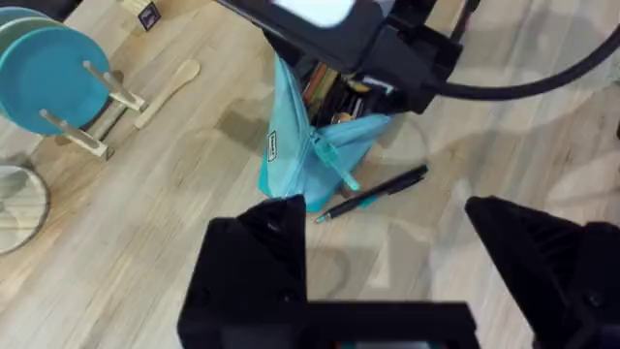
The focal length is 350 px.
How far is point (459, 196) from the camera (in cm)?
41.2
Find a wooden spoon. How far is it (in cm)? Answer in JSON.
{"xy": [170, 88], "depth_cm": 44.1}
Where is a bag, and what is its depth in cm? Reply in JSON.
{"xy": [292, 156], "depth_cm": 33.7}
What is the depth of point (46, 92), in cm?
36.1
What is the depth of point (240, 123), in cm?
43.2
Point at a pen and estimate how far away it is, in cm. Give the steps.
Pixel: (373, 195)
Endpoints: (316, 222), (427, 169)
Apparent span = √((427 - 316)² + (222 - 169)²) = 123 px
Actual span ≈ 14.3 cm
Distance = focal length × actual span / apparent span = 350 × 14.3 / 123 = 40.7 cm
